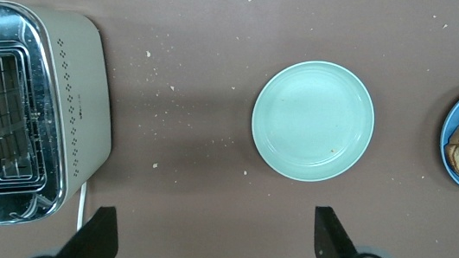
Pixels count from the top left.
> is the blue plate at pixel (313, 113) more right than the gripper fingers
yes
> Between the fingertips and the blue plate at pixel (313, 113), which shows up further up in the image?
the blue plate at pixel (313, 113)
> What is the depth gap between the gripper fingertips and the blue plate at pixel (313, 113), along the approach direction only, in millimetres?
391 millimeters
